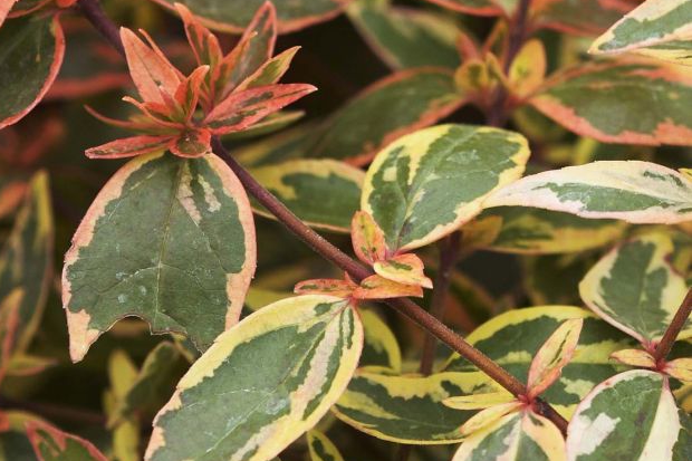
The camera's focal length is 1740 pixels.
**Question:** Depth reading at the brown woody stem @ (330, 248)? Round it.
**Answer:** 18 cm

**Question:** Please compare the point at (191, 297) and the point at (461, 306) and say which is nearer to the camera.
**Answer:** the point at (191, 297)

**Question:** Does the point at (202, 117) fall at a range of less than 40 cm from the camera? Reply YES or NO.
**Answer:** YES

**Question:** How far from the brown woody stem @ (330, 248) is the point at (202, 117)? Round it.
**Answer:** 2 cm

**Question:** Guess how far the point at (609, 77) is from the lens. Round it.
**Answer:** 21 cm

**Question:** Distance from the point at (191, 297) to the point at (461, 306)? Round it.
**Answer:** 6 cm

